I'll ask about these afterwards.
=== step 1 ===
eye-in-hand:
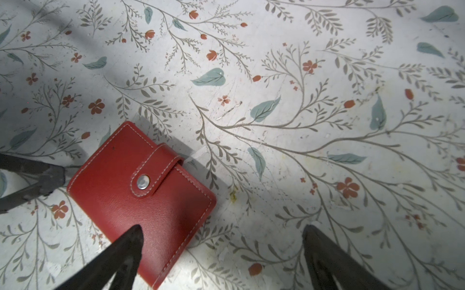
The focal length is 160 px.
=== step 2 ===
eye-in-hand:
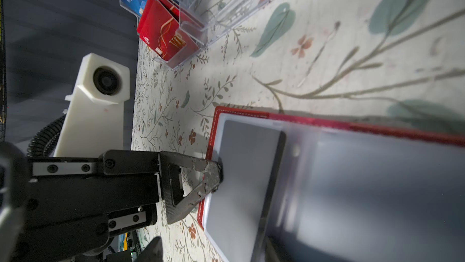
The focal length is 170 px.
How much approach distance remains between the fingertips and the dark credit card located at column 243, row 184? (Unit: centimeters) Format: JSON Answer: {"value_cm": 2.6}
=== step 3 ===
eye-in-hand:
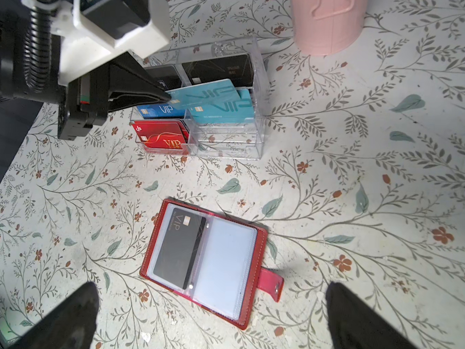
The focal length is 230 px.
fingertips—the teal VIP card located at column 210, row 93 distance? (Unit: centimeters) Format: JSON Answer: {"value_cm": 23.0}
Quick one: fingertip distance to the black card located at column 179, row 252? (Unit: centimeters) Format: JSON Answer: {"value_cm": 22.4}
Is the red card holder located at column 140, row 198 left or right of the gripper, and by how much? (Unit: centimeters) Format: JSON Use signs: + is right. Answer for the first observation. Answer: {"right_cm": -6.0}
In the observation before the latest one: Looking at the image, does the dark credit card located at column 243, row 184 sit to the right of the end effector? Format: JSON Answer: {"value": true}
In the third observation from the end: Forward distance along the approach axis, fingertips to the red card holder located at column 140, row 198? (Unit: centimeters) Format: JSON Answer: {"value_cm": 3.0}
